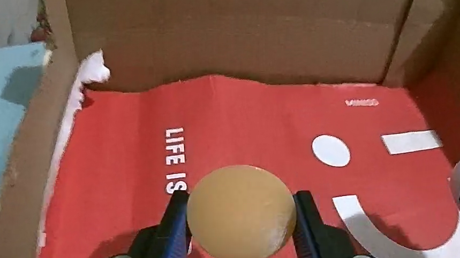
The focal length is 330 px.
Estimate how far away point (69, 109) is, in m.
0.20
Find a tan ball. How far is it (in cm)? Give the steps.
Pixel: (241, 210)
Edge pixels: (187, 215), (295, 215)
Size in the image = 295 - 187 = 108 px
Physical size ≈ 3.6 cm
Distance from the camera = focal length * physical size / size in the image = 330 * 3.6 / 108 = 11.0 cm
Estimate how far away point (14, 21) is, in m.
1.11
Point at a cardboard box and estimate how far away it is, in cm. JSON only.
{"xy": [172, 6], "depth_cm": 22.8}
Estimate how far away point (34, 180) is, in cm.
14.9
